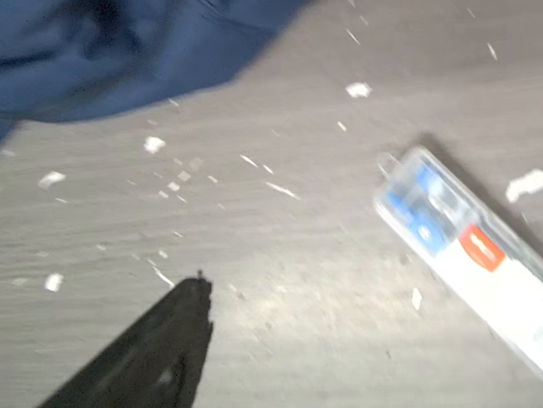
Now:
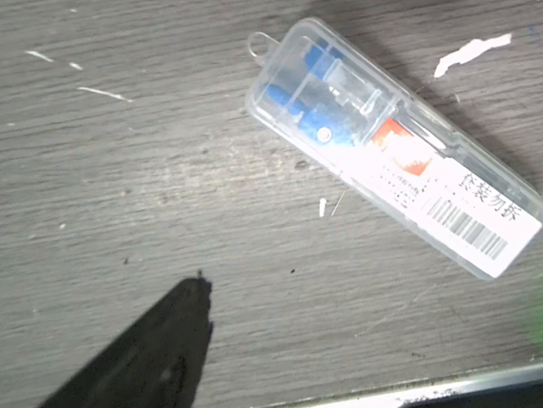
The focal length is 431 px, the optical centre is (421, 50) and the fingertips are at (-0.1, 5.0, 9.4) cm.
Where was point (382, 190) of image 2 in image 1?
[464, 283]
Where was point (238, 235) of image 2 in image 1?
[350, 314]
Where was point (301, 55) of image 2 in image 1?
[414, 172]
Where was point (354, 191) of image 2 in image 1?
[443, 285]
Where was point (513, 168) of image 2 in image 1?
out of view
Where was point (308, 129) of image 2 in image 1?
[414, 227]
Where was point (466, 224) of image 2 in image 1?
[531, 326]
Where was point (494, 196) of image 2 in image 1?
out of view
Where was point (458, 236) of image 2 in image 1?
[525, 334]
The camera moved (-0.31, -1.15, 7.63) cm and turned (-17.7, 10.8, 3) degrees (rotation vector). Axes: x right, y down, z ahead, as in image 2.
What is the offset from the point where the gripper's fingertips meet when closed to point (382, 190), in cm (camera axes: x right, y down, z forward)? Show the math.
Match in image 1: (464, 283)
Lens distortion: small, but non-square pixels can throw off triangulation
Depth ≈ 16.5 cm
Right of the camera ≈ -1.5 cm
Down from the camera ≈ 5.0 cm
Offset = (right, down, depth) - fingertips = (-1.5, 5.0, 16.5) - (-0.1, 5.0, 9.4) = (-1.4, 0.0, 7.1) cm
Is that point where the fingertips would close? no
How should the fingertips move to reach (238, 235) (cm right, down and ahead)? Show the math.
Match in image 1: (350, 314)
Lens distortion: small, but non-square pixels can throw off triangulation
Depth ≈ 18.6 cm
Right of the camera ≈ -7.9 cm
Down from the camera ≈ 7.4 cm
Offset = (right, down, depth) - fingertips = (-7.9, 7.4, 18.6) - (-0.1, 5.0, 9.4) = (-7.8, 2.4, 9.2) cm
Is that point where the fingertips would close? no
